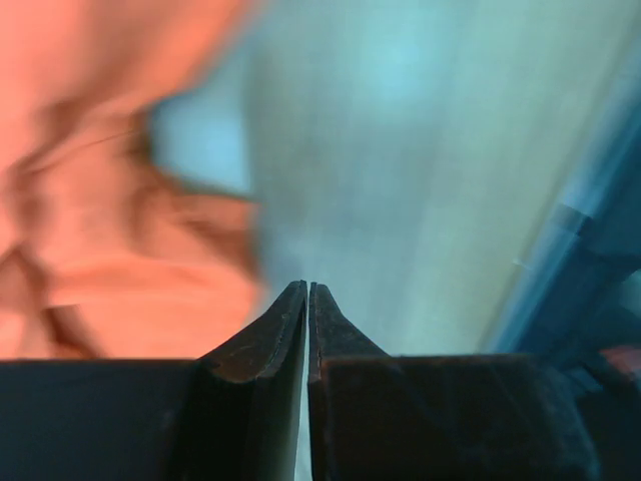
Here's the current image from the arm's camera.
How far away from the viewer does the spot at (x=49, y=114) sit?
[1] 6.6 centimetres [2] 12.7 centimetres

2

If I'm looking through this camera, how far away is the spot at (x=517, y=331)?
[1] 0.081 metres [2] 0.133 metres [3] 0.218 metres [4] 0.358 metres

3

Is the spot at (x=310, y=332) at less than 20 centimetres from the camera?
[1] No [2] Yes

2

